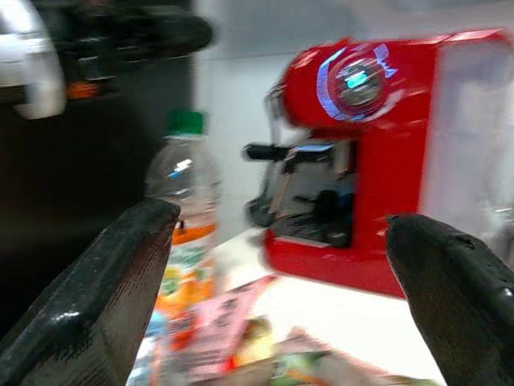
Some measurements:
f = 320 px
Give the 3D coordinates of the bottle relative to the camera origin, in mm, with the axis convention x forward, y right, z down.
(242, -55, -12)

